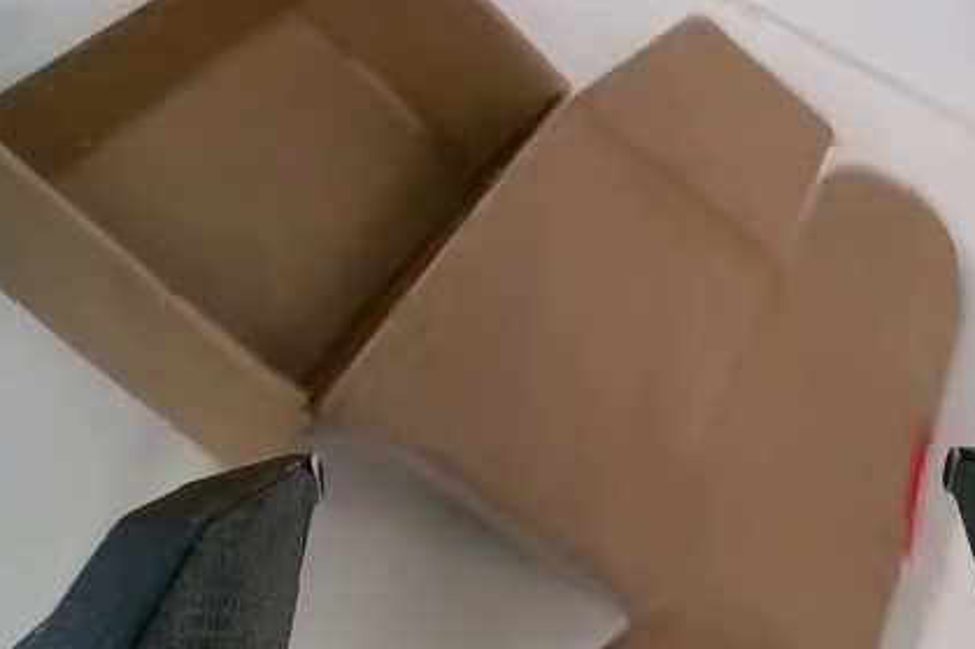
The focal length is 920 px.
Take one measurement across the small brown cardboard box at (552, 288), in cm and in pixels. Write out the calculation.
Actual size ~ 23.5 cm
Opposite edges: (99, 35), (907, 487)
Apparent size = sqrt((907 - 99)**2 + (487 - 35)**2) = 926 px
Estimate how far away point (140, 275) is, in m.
0.194
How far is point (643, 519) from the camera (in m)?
0.234
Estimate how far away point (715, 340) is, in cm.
28.0
